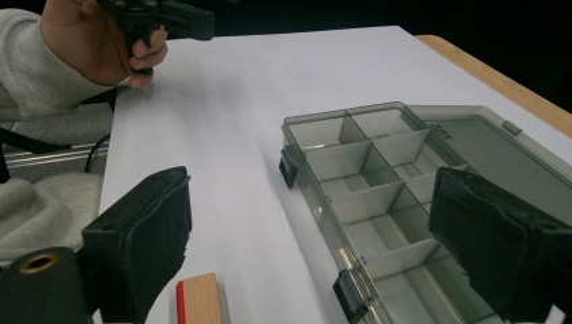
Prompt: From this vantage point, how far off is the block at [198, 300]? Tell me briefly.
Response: 0.175 m.

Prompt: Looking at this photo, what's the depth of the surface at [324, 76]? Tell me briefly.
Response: Maybe 0.414 m.

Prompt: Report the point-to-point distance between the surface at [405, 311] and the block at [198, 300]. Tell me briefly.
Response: Around 0.133 m.

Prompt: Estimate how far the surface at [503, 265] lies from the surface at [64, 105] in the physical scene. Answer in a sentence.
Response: They're about 0.395 m apart.

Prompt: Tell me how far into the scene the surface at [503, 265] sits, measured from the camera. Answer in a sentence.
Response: The camera is 0.066 m from the surface at [503, 265].

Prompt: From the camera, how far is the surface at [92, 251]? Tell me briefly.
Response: Approximately 0.059 m.

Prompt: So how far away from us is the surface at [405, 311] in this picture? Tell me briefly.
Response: Close to 0.192 m.

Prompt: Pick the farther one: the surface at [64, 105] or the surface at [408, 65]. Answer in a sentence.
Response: The surface at [408, 65] is further.

